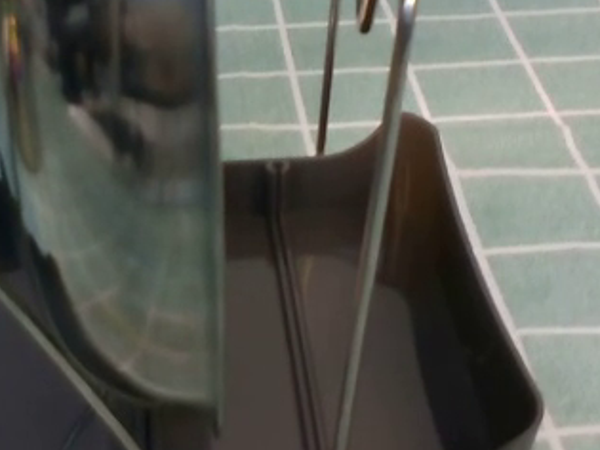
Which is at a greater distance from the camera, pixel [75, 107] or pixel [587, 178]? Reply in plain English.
Pixel [587, 178] lies farther out.
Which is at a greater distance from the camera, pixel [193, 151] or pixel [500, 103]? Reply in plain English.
Pixel [500, 103] lies farther out.
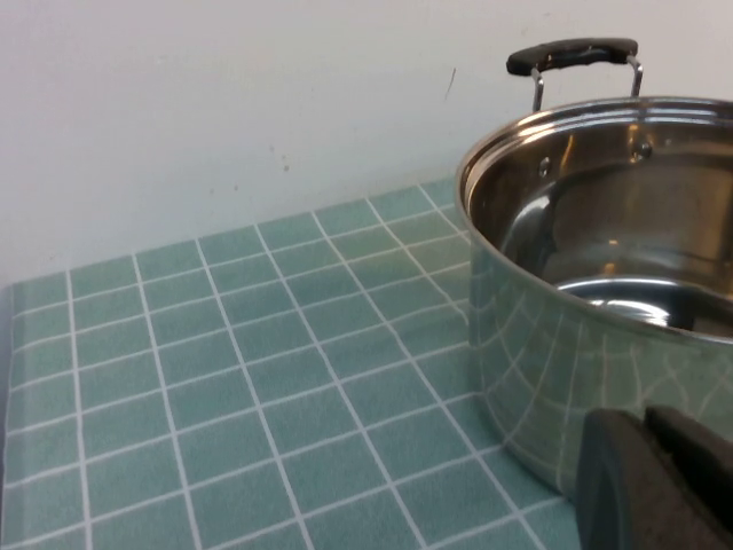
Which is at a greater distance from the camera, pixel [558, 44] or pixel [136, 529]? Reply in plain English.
Pixel [558, 44] lies farther out.
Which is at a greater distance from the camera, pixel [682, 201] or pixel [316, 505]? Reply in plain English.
Pixel [682, 201] lies farther out.
